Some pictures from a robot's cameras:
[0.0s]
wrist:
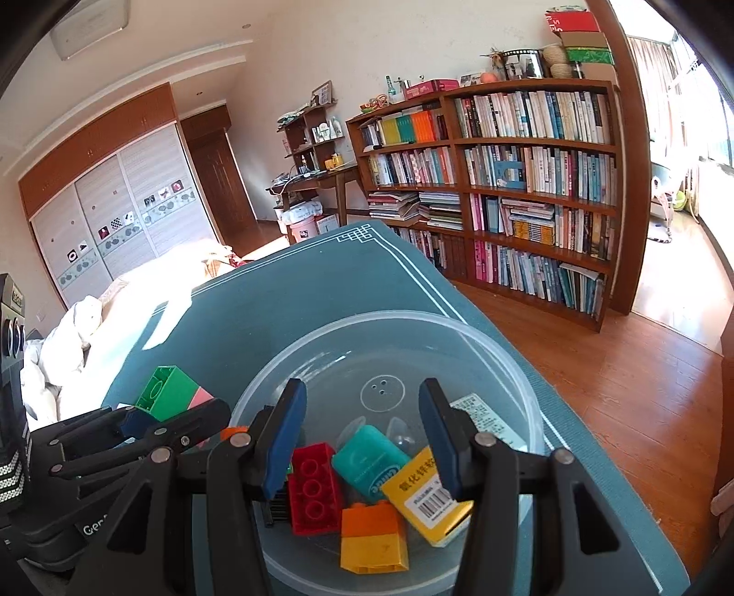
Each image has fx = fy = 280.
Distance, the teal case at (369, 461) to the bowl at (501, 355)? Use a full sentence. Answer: From the teal case at (369, 461) to the bowl at (501, 355) it is 114 millimeters.
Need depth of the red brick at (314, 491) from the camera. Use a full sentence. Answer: The distance between the lens and the red brick at (314, 491) is 157 millimeters.
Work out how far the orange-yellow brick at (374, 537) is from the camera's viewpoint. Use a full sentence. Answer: The image puts the orange-yellow brick at (374, 537) at a depth of 114 millimeters.
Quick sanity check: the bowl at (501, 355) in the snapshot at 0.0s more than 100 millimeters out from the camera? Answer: yes
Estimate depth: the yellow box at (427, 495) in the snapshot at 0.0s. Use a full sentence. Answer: From the lens, the yellow box at (427, 495) in the snapshot at 0.0s is about 109 millimeters away.
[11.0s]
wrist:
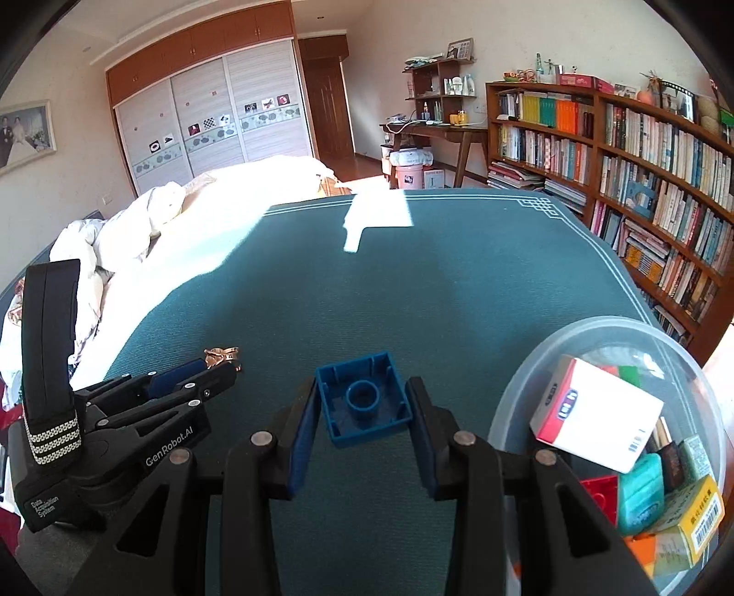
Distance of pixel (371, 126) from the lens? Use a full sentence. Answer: The camera's distance to pixel (371, 126) comes out to 3473 millimeters.
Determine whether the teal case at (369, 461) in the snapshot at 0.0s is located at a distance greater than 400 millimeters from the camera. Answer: no
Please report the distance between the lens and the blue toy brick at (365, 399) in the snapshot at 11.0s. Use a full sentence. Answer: From the lens, the blue toy brick at (365, 399) in the snapshot at 11.0s is about 106 millimeters away.
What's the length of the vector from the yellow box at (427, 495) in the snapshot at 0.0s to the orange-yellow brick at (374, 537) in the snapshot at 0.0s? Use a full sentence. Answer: The actual distance between the yellow box at (427, 495) in the snapshot at 0.0s and the orange-yellow brick at (374, 537) in the snapshot at 0.0s is close to 40 millimeters.
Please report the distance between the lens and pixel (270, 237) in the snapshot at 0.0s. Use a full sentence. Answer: Seen from the camera, pixel (270, 237) in the snapshot at 0.0s lies at a depth of 3737 millimeters.
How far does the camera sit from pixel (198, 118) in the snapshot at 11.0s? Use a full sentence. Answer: The camera's distance to pixel (198, 118) in the snapshot at 11.0s comes out to 2203 millimeters.
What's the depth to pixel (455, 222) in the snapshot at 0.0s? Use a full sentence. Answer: Looking through the camera, pixel (455, 222) in the snapshot at 0.0s is about 1460 millimeters away.
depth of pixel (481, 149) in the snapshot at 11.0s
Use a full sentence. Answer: From where the picture was taken, pixel (481, 149) in the snapshot at 11.0s is about 1556 millimeters away.
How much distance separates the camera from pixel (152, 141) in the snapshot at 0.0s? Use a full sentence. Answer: The depth of pixel (152, 141) in the snapshot at 0.0s is 2121 millimeters.
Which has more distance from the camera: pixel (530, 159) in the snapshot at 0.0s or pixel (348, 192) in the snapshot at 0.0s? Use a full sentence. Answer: Depth comparison of pixel (348, 192) in the snapshot at 0.0s and pixel (530, 159) in the snapshot at 0.0s: the farther is pixel (348, 192) in the snapshot at 0.0s.
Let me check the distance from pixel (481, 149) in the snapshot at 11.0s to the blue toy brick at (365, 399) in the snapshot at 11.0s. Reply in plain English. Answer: Straight-line distance, pixel (481, 149) in the snapshot at 11.0s to the blue toy brick at (365, 399) in the snapshot at 11.0s: 2026 millimeters.
